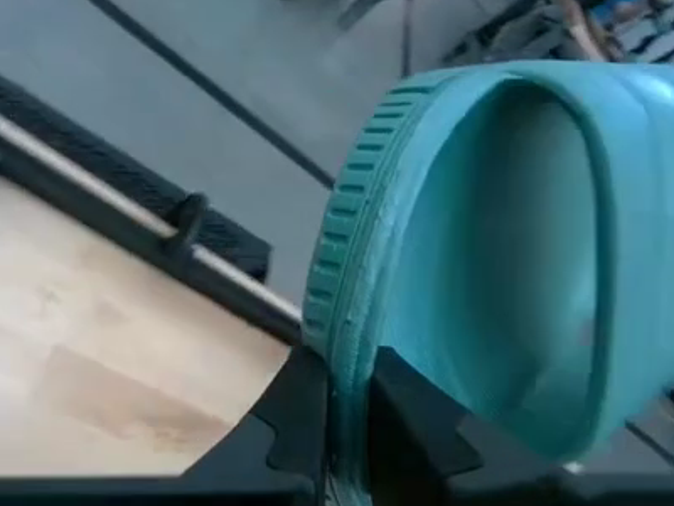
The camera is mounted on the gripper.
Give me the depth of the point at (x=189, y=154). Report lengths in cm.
about 173.6 cm
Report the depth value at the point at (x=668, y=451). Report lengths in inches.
about 145.3 in
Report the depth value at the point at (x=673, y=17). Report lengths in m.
about 3.306 m
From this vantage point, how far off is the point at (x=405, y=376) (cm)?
about 8.7 cm
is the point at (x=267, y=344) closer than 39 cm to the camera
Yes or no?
no
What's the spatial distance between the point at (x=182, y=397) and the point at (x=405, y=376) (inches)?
about 14.4 in
